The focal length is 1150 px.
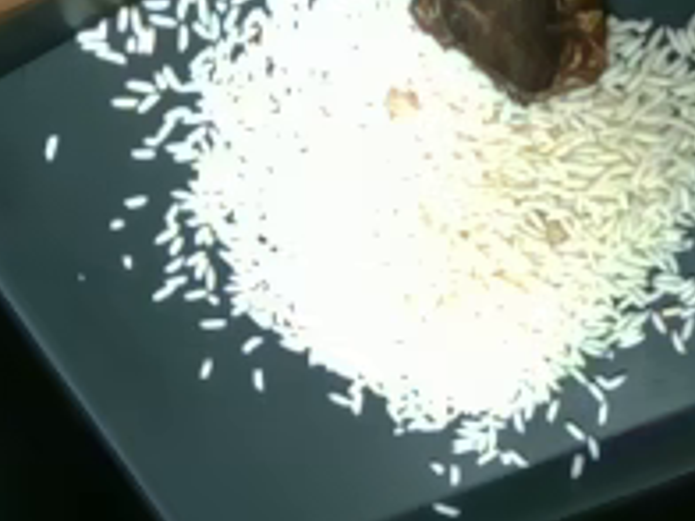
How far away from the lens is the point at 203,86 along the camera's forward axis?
0.276 metres

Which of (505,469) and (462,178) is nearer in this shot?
(462,178)

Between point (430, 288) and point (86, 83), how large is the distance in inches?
3.76

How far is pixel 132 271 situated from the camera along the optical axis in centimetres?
30.3

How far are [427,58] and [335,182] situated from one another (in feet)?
0.129

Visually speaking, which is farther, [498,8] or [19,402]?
[19,402]

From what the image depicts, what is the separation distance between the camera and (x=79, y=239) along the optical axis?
0.303m

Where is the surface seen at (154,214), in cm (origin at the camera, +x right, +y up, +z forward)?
(-4.6, 1.2, 29.4)

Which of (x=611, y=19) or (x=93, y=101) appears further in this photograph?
(x=93, y=101)

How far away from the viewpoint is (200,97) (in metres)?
0.277

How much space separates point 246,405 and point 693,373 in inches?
4.58

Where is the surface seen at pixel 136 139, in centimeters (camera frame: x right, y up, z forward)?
(-4.9, 2.9, 28.7)

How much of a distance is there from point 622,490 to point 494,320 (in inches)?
2.30

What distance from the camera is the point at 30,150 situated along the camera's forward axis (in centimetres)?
29.6

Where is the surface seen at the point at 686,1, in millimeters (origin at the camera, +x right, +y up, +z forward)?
(73, 56, 239)

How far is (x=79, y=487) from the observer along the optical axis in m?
0.322

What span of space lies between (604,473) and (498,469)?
2.8cm

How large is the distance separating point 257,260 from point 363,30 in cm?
6.6

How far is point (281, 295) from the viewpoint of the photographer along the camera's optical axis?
0.294 meters

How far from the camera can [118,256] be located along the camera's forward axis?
303 mm

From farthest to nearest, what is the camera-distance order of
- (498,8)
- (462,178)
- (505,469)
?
(505,469) > (462,178) > (498,8)

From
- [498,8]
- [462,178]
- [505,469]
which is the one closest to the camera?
[498,8]

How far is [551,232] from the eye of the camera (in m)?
0.267
